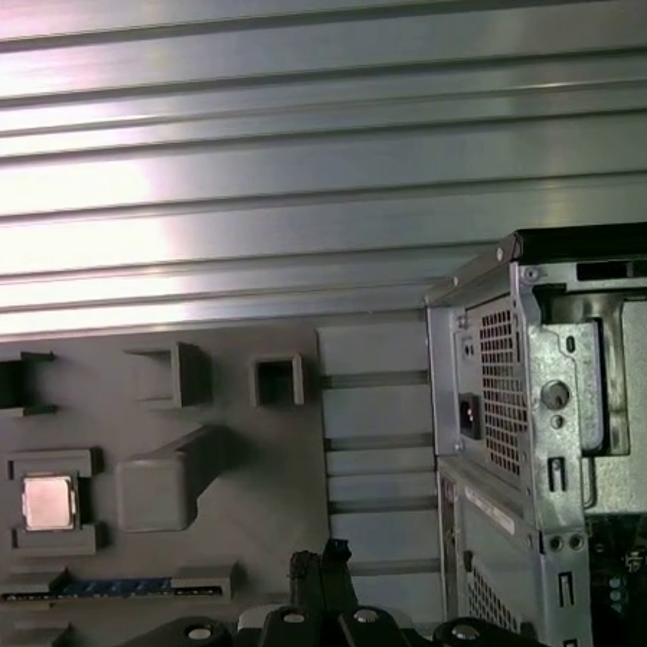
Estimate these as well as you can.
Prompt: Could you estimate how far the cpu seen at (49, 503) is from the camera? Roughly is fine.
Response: About 36 centimetres.

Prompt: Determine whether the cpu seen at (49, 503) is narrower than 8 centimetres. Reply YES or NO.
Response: YES.

